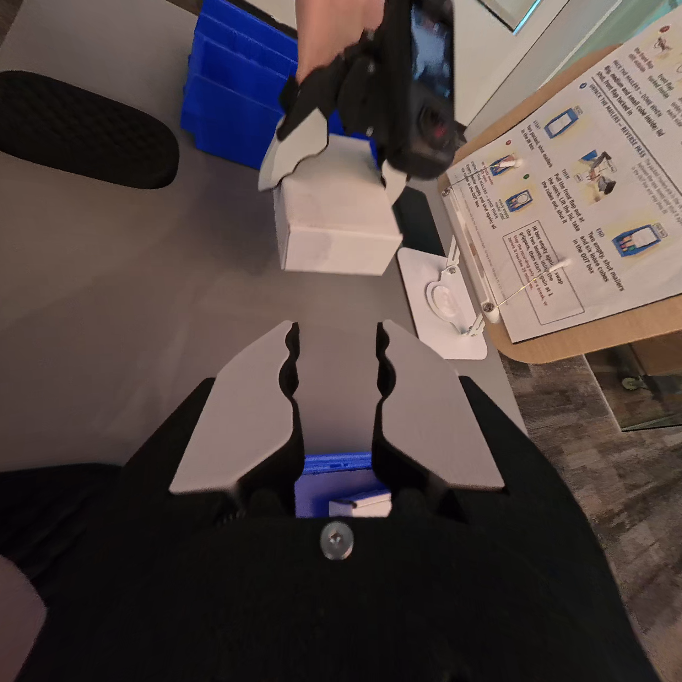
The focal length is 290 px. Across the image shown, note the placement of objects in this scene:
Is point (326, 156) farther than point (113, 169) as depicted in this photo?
No

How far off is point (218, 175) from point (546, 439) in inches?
79.84

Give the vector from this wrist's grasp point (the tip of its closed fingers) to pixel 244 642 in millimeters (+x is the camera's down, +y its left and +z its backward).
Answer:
(48, 12, 106)

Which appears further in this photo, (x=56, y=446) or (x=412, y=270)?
(x=412, y=270)

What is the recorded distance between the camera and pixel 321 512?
304 millimetres

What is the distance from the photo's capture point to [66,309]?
10.90 inches

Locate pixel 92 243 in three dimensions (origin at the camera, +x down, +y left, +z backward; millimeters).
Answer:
(-106, 269, -310)

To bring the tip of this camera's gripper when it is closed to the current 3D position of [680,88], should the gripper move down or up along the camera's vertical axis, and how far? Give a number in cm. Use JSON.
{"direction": "up", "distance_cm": 24.0}

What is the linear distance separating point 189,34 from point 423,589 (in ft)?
2.645

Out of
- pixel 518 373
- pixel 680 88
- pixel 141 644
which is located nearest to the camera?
pixel 141 644

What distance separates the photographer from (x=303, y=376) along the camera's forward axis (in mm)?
359

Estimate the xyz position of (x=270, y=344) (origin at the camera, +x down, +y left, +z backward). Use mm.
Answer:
(1, 27, -110)

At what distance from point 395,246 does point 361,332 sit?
176mm

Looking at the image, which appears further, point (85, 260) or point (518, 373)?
point (518, 373)

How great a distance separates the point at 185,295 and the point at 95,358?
0.349 feet

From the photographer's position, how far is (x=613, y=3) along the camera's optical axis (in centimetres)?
200.6

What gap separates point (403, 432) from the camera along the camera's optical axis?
75mm

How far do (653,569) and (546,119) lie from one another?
2.535 metres

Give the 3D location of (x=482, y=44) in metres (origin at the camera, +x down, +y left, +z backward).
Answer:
(-2.529, -1.211, -2.441)

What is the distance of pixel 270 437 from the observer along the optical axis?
0.073 m

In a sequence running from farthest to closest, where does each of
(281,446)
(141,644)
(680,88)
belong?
(680,88), (281,446), (141,644)

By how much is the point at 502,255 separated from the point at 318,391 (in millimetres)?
289

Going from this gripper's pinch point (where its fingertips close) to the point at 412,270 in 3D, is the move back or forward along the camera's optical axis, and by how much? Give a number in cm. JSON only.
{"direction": "forward", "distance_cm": 39.0}

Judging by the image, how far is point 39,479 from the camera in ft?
0.698

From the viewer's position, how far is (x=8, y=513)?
0.656ft

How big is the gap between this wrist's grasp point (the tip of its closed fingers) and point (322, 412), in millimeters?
229

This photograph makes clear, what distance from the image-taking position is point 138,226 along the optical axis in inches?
13.37
